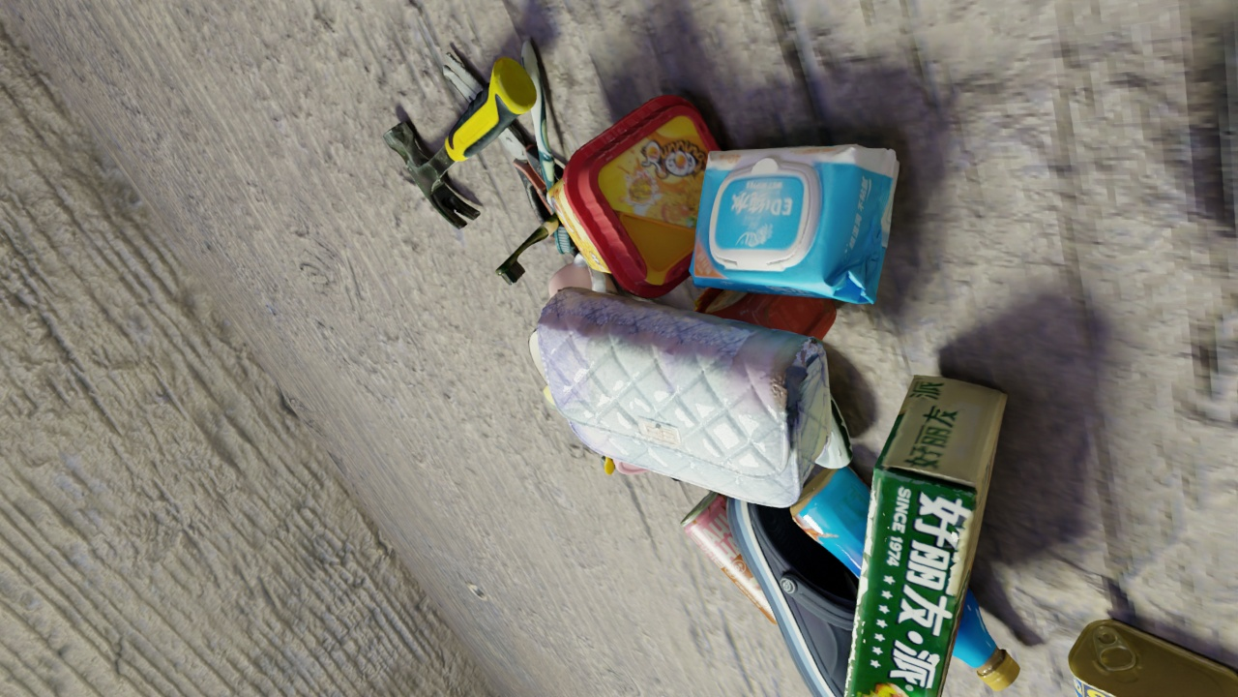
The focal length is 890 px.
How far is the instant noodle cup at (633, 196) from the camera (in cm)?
64.8
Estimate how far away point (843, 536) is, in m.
0.702
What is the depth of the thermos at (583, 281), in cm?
78.0
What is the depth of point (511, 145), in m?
0.805
